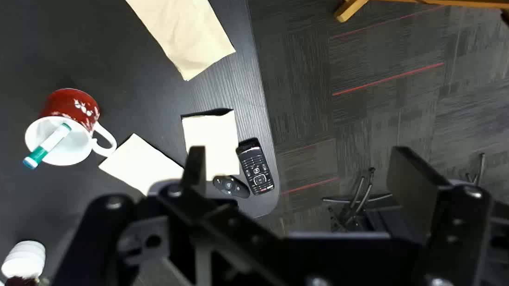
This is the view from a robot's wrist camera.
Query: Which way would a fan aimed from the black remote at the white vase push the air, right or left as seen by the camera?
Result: left
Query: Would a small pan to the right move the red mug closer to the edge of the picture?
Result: yes
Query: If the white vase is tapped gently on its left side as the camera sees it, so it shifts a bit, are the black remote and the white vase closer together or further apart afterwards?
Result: closer together
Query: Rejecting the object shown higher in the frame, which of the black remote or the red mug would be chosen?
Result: the black remote
